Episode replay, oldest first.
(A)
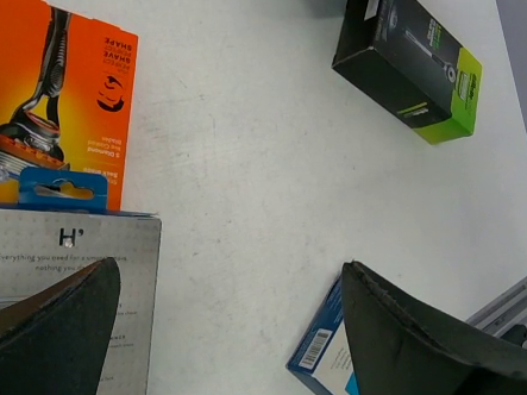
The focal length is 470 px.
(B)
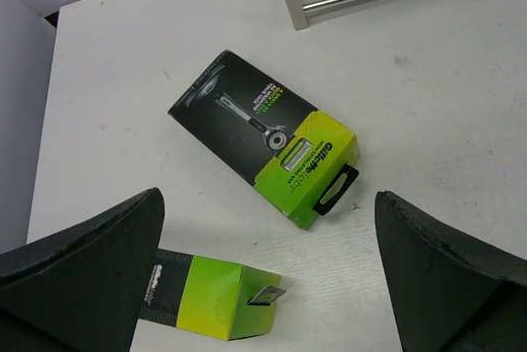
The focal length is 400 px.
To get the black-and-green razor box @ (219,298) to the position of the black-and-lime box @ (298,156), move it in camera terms 6 cm right, 10 cm up and 7 cm forward.
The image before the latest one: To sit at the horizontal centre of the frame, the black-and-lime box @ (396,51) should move left.
